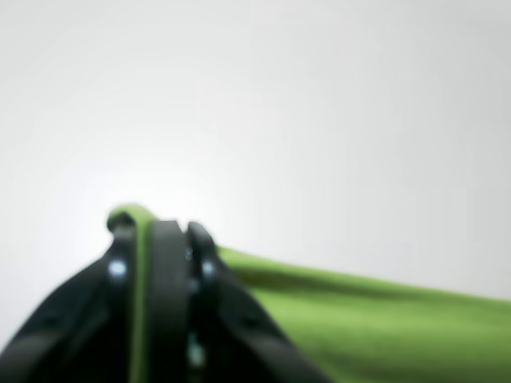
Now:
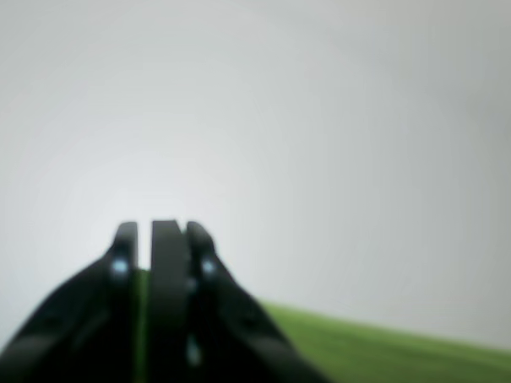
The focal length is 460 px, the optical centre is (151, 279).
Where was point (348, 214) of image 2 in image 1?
[385, 171]
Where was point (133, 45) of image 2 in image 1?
[123, 2]
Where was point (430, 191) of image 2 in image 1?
[477, 139]
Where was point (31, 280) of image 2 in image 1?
[27, 271]
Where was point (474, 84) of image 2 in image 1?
out of view
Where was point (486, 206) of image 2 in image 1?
out of view
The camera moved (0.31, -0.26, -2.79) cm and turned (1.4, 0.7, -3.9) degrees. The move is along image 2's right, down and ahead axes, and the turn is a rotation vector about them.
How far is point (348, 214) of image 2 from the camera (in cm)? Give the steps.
Match in image 1: (385, 171)
Lens distortion: small
Corrected for the turn = (385, 171) rotated by (-1.4, -0.7, 3.9) degrees = (383, 199)
Parallax in x = 383 - 348 = 35 px
Pixels from centre = 383 - 151 = 232 px
Depth = (focal length * move right - pixels from centre * move ahead) / parallax = (460 * 0.31 - 232 * (-2.79)) / 35 = (142.6 - (-647.28)) / 35 = 789.88 / 35 = 22.6 cm
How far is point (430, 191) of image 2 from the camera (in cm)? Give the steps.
Match in image 1: (477, 139)
Lens distortion: small
Corrected for the turn = (477, 139) rotated by (-1.4, -0.7, 3.9) degrees = (475, 174)
Parallax in x = 475 - 430 = 45 px
Pixels from centre = 475 - 151 = 324 px
Depth = (focal length * move right - pixels from centre * move ahead) / parallax = (460 * 0.31 - 324 * (-2.79)) / 45 = (142.6 - (-903.96)) / 45 = 1046.56 / 45 = 23.3 cm
